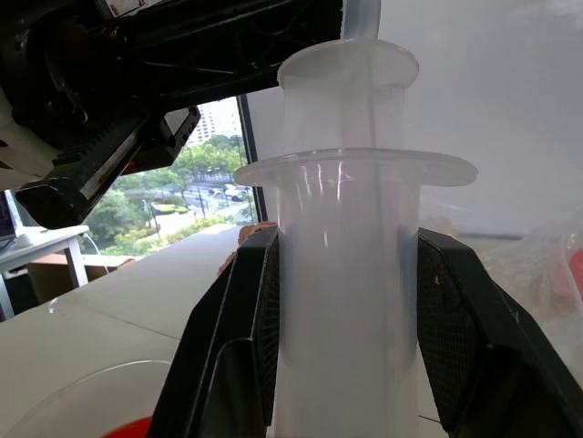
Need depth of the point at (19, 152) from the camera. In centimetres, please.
11.7 cm.
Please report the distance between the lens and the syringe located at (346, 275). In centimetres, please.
8.2 cm.
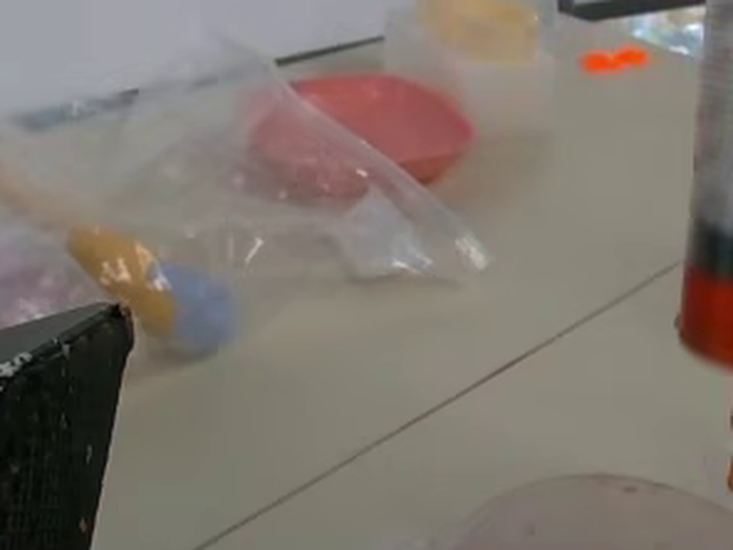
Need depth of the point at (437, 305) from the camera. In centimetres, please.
49.9 cm.
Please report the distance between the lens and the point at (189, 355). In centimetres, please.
44.4 cm.
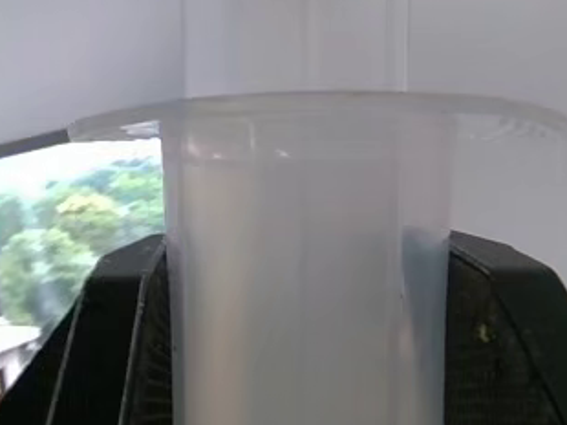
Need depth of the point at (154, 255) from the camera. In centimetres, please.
8.8 cm.
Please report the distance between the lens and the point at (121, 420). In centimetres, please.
6.1 cm.
